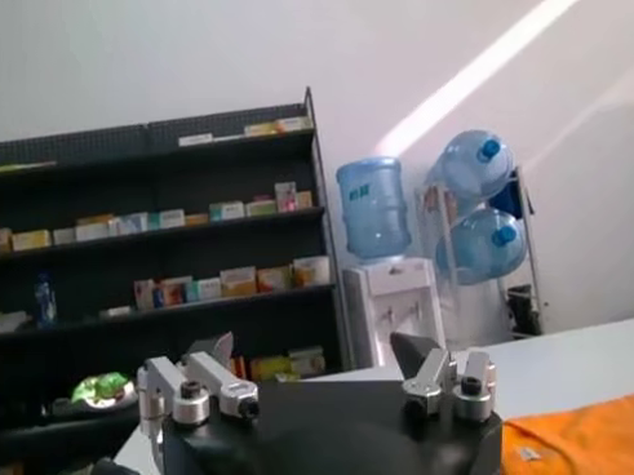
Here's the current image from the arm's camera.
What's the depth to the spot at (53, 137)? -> 184.3 centimeters
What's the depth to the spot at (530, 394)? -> 50.1 centimeters
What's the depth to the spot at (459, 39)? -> 208.5 centimeters
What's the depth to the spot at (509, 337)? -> 206.3 centimeters
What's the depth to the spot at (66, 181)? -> 176.6 centimeters
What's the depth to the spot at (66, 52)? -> 188.0 centimeters
